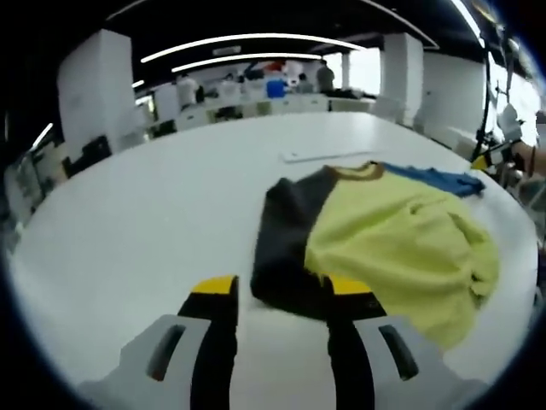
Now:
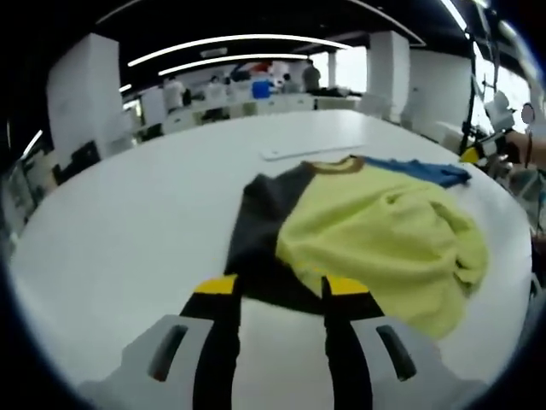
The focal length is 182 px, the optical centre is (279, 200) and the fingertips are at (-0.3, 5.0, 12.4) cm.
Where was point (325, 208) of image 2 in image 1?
[349, 216]
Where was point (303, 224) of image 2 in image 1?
[329, 232]
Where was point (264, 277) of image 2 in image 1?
[290, 286]
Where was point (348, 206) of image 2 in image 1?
[372, 214]
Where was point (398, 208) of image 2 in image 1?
[422, 219]
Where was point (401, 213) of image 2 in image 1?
[424, 225]
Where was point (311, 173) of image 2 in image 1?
[333, 179]
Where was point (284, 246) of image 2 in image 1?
[312, 255]
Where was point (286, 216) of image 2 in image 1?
[312, 224]
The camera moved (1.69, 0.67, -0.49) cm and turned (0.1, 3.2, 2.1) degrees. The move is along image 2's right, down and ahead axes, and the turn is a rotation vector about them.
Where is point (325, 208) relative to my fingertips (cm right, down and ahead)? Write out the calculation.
In image 1: (349, 216)
Lens distortion: too large to triangulate
Depth by eye ~ 21.4 cm
Right of the camera = (x - centre x) * depth / focal length = (325 - 279) * 21.4 / 182 = 5.4 cm
Down from the camera = (y - centre y) * depth / focal length = (208 - 200) * 21.4 / 182 = 0.9 cm
From the fingertips = (right, down, depth) - fingertips = (5.4, 0.9, 21.4) - (-0.3, 5.0, 12.4) = (5.7, -4.1, 9.0) cm
Between the fingers? no
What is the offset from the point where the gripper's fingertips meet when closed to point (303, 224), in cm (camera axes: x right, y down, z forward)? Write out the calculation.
In image 1: (329, 232)
Lens distortion: too large to triangulate
Depth by eye ~ 18.1 cm
Right of the camera = (x - centre x) * depth / focal length = (303 - 279) * 18.1 / 182 = 2.4 cm
Down from the camera = (y - centre y) * depth / focal length = (224 - 200) * 18.1 / 182 = 2.4 cm
From the fingertips = (right, down, depth) - fingertips = (2.4, 2.4, 18.1) - (-0.3, 5.0, 12.4) = (2.7, -2.6, 5.7) cm
Between the fingers? no
